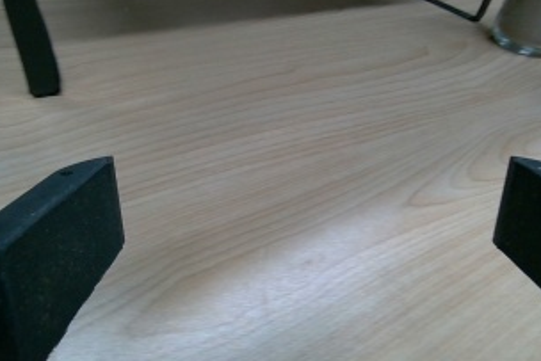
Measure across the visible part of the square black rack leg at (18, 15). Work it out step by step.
Real size ≈ 1.6 cm
Opposite edges: (7, 19), (39, 9)
Size in pixels = √((39 - 7)² + (19 - 9)²) = 34 px
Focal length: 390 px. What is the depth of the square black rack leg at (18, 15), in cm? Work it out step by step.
Depth = focal length · real size / size in pixels = 390 · 1.6 / 34 = 18.4 cm
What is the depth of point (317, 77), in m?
0.281
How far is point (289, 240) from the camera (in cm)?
16.1
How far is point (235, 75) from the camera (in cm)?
26.6
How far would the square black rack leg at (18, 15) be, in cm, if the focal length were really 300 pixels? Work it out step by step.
Depth = focal length · real size / size in pixels = 300 · 1.6 / 34 = 14.1 cm
